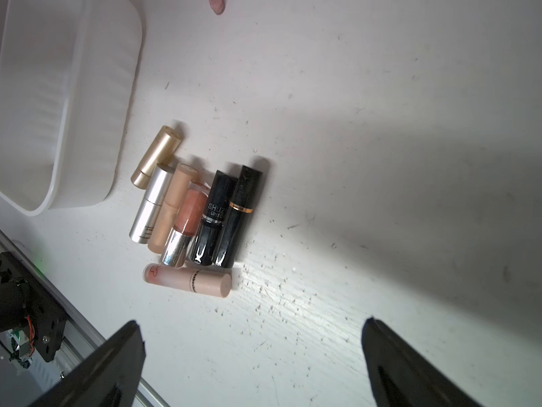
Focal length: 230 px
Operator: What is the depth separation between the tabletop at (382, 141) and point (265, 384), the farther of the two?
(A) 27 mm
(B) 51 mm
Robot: (A) 27 mm
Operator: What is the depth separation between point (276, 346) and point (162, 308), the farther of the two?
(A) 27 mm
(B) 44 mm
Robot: (B) 44 mm
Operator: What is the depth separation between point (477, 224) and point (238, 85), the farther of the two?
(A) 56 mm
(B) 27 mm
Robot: (A) 56 mm
